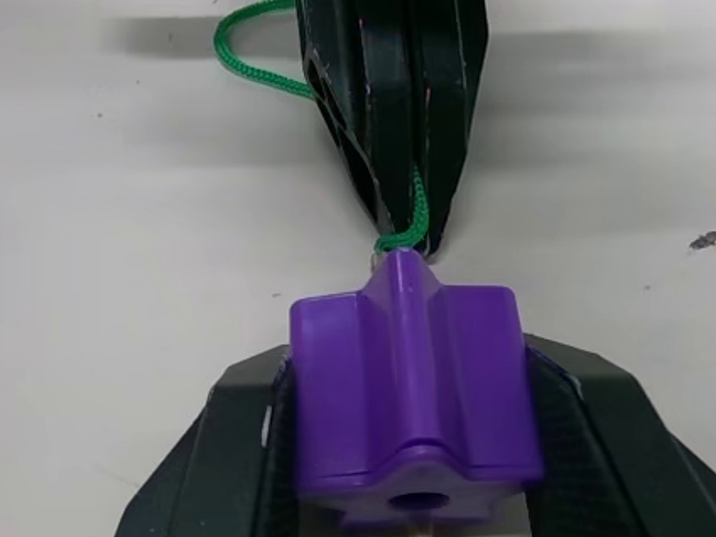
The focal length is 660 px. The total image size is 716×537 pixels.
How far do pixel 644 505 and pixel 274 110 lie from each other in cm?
10.7

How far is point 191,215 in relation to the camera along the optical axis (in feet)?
0.40

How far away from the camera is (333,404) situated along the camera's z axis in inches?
3.19

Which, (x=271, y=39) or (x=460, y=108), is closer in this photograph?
(x=460, y=108)

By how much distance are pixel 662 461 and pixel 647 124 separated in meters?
0.10

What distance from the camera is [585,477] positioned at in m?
0.07

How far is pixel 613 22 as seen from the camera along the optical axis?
0.17 m

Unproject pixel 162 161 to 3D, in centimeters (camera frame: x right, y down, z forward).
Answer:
(-3.8, -2.1, 13.0)

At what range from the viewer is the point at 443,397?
0.08 meters

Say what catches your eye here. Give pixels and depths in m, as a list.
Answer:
- purple block (416, 387): 0.074 m

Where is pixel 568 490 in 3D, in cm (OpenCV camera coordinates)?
(2.3, 2.4, 7.1)

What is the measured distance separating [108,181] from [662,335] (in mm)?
104

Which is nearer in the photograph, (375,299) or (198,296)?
(375,299)

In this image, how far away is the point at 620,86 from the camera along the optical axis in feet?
0.50

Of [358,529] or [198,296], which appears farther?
[198,296]

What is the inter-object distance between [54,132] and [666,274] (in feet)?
0.40

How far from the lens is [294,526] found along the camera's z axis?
0.254ft

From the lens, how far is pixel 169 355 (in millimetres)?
105
